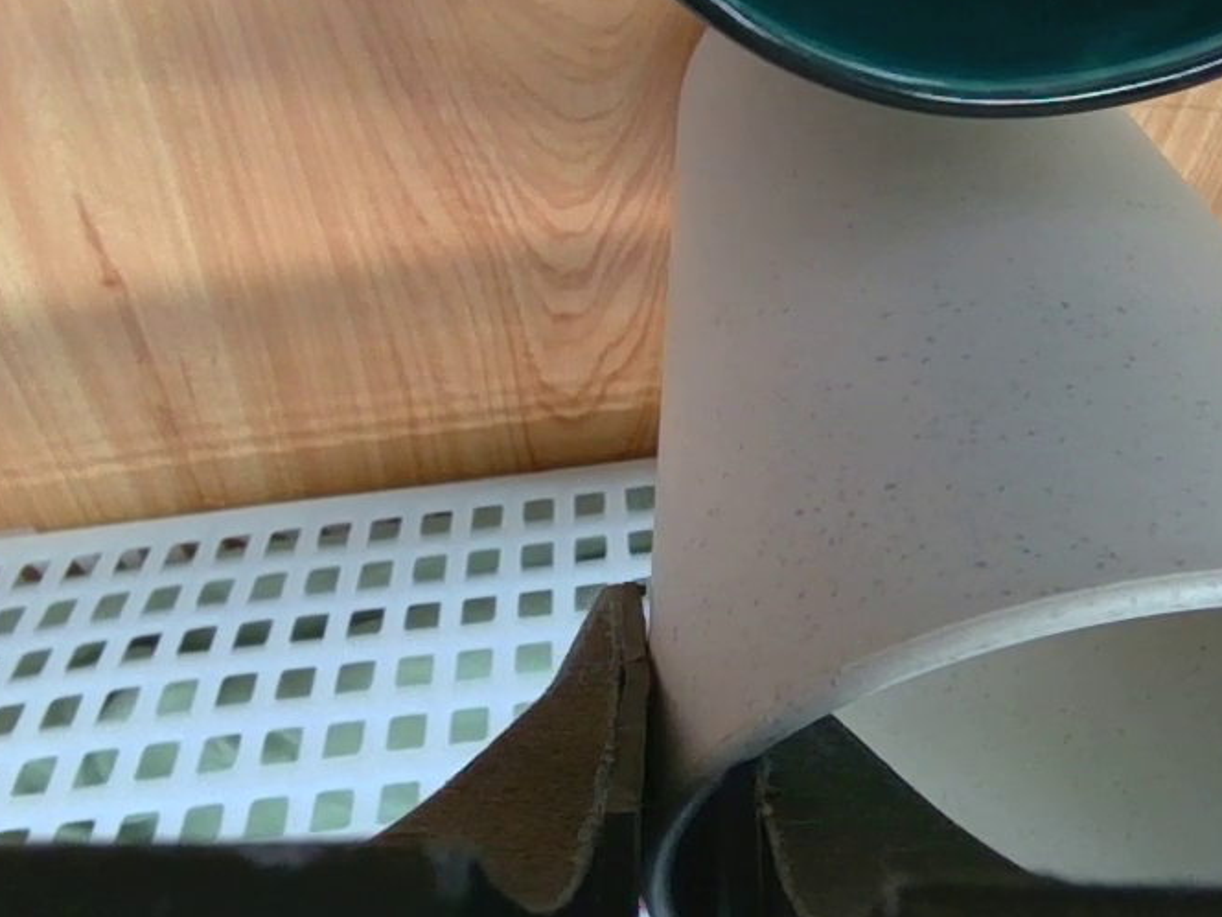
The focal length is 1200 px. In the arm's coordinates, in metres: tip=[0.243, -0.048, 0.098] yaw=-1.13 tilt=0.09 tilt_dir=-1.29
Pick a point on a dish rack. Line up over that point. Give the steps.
Dish rack: pixel (203, 678)
Spot straight below the gripper: (649, 169)
Gap right in the image: about -0.085 m
Gap up in the image: about -0.060 m
Image right, in the arm's axes = (cos(yaw), sin(yaw)) = (cos(-1.13), sin(-1.13)) = (0.427, -0.904)
Image up, in the arm's axes = (-sin(yaw), cos(yaw)) = (0.904, 0.427)
Move = gap right * image right + gap up * image up = -0.085 * (0.427, -0.904) + (-0.060) * (0.904, 0.427) = (-0.091, 0.051) m
Target = tip + move = (0.243, -0.048) + (-0.091, 0.051) = (0.152, 0.003) m
Distance to move = sqrt((-0.091)^2 + 0.051^2) = 0.104 m
Lined up before moving (within 0.02 m)? 0.104 >= 0.02, so no
